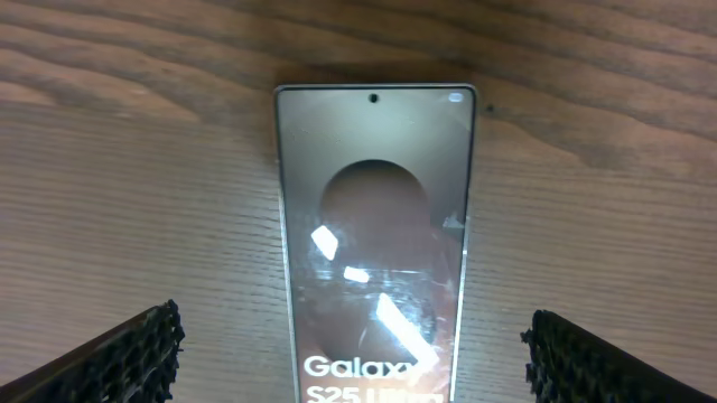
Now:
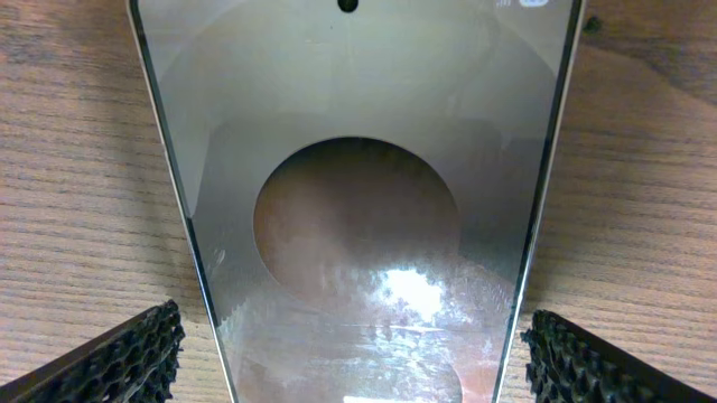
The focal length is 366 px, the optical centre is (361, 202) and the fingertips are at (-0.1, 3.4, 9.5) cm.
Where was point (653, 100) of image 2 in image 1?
[526, 144]
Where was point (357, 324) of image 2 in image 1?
[372, 269]
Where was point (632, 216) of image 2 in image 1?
[524, 207]
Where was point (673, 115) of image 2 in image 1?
[537, 152]
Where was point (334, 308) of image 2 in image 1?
[359, 258]
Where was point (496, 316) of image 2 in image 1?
[452, 262]
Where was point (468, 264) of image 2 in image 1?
[434, 230]
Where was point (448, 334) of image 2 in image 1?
[426, 275]
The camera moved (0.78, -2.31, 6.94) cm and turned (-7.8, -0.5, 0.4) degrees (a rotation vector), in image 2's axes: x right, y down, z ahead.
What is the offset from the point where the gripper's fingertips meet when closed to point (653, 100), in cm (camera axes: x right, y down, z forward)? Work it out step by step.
Match in image 1: (526, 144)
Lens distortion: small
Corrected for the turn = (526, 144) rotated by (7.8, 0.5, -0.4) degrees = (535, 90)
Shift in x = 535 - 653 = -118 px
Pixels from centre = 535 - 361 = 174 px
Depth = (focal length · move right - pixels from centre · move ahead) / shift = (366 · 0.78 - 174 · 6.94) / (-118) = (285.48 - 1207.56) / (-118) = -922.08 / (-118) = 7.8 cm
Right of the camera = (x - centre x) · depth / focal length = (653 - 361) · 7.8 / 366 = 6.2 cm
Down from the camera = (y - centre y) · depth / focal length = (100 - 202) · 7.8 / 366 = -2.2 cm
From the fingertips = (right, down, depth) - fingertips = (6.2, -2.2, 7.8) - (-0.1, 3.4, 9.5) = (6.3, -5.6, -1.7) cm
Between the fingers? no
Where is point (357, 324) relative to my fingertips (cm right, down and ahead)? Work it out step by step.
Match in image 1: (372, 269)
Lens distortion: small
Corrected for the turn = (372, 269) rotated by (7.8, 0.5, -0.4) degrees = (375, 218)
Shift in y = 218 - 324 = -106 px
Pixels from centre = 218 - 202 = 16 px
Depth = (focal length · move down - pixels from centre · move ahead) / shift = (366 · (-2.31) - 16 · 6.94) / (-106) = (-845.46 - 111.04) / (-106) = -956.5 / (-106) = 9.0 cm
Right of the camera = (x - centre x) · depth / focal length = (357 - 361) · 9.0 / 366 = -0.1 cm
Down from the camera = (y - centre y) · depth / focal length = (324 - 202) · 9.0 / 366 = 3.0 cm
From the fingertips = (right, down, depth) - fingertips = (-0.1, 3.0, 9.0) - (-0.1, 3.4, 9.5) = (0.0, -0.4, -0.5) cm
Between the fingers? yes
